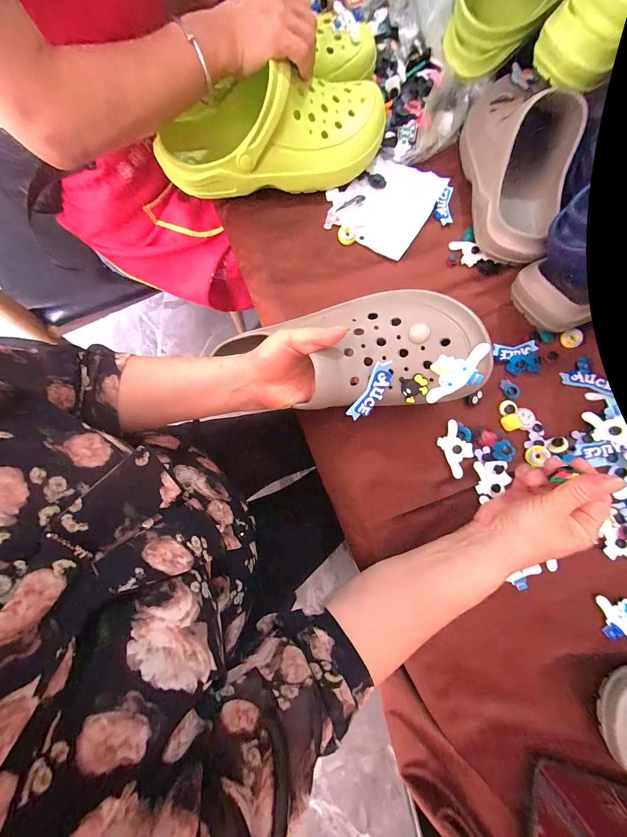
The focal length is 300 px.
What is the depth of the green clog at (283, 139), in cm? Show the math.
Edges: (154, 139), (385, 123)
True span ≈ 29.1 cm
Apparent span = √((385 - 154)² + (139 - 123)²) = 232 px
Depth = focal length × true span / apparent span = 300 × 29.1 / 232 = 37.6 cm
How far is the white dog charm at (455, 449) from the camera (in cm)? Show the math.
Edges: (451, 419), (459, 479)
True span ≈ 7.0 cm
Apparent span = √((459 - 451)² + (479 - 419)²) = 61 px
Depth = focal length × true span / apparent span = 300 × 7.0 / 61 = 34.4 cm
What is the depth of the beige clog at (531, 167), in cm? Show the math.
Edges: (540, 83), (486, 258)
True span ≈ 23.0 cm
Apparent span = √((540 - 486)² + (258 - 83)²) = 183 px
Depth = focal length × true span / apparent span = 300 × 23.0 / 183 = 37.7 cm
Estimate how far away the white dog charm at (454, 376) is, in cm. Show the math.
Edges: (426, 401), (490, 344)
True span ≈ 7.5 cm
Apparent span = √((490 - 426)² + (401 - 344)²) = 86 px
Depth = focal length × true span / apparent span = 300 × 7.5 / 86 = 26.2 cm
